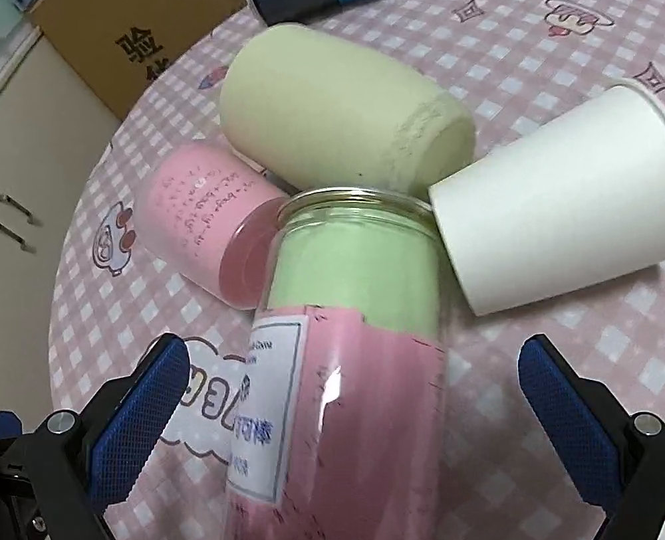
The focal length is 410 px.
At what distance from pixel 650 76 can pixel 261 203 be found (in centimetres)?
23.3

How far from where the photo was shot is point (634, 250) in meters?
0.102

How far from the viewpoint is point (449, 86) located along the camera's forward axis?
219 mm

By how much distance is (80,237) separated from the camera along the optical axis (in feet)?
0.965

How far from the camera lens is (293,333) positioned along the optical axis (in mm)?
114

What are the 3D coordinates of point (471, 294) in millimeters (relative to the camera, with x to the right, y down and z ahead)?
(46, 9, 131)

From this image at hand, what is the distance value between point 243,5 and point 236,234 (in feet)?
3.614

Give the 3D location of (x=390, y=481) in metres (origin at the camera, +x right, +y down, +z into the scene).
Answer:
(0.015, 0.059, 0.102)

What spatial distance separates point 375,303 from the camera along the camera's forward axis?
0.117 m

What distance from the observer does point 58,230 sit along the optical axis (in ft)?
2.584

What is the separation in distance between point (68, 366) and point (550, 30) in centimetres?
39.8

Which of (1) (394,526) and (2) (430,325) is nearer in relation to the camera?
(1) (394,526)

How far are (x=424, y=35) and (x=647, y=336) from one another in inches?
9.23

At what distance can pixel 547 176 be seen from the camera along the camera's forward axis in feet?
0.345

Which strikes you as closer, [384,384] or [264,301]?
[384,384]

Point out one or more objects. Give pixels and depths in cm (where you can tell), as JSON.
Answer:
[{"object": "clear green-and-pink can cup", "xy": [344, 390]}, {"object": "white paper cup", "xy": [564, 202], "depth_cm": 10.3}, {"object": "pale yellow cup", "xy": [338, 125], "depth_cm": 14.8}, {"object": "pink checked cloth", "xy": [583, 323], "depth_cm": 14.2}, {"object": "pink cup", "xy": [199, 216], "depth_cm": 16.4}]

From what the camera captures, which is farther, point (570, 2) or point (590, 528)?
point (570, 2)

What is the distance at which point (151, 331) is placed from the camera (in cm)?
22.3
